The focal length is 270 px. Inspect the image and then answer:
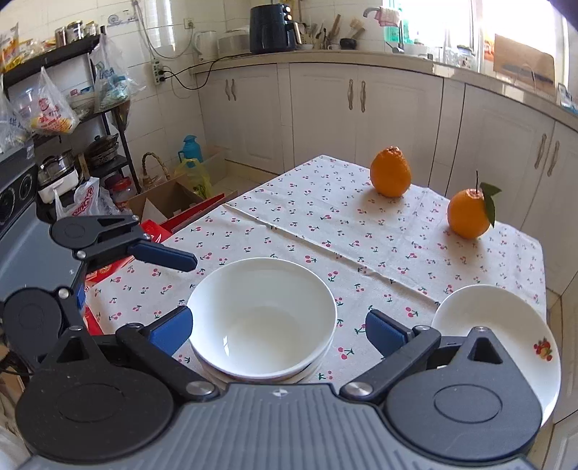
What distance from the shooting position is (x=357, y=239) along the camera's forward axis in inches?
15.29

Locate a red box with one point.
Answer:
[155,231]

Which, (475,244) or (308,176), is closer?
(475,244)

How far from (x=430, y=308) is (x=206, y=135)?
6.503ft

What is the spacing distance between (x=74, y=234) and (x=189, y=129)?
186.5cm

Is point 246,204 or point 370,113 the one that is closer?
point 246,204

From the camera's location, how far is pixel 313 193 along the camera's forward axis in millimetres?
493

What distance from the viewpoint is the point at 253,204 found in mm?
479

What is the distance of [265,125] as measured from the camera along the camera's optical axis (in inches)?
56.93

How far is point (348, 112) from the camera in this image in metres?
1.079

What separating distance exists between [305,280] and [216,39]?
1.895 m

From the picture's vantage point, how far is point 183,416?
43mm

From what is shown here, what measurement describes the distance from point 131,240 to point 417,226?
0.410 metres

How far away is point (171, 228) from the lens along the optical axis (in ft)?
2.798

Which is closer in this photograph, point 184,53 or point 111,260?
point 111,260

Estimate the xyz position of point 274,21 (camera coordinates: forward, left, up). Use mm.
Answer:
(1027, 33, 1179)

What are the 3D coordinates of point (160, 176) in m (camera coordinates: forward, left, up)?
(1.301, 0.643, 0.386)

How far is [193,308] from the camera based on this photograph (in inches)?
7.56
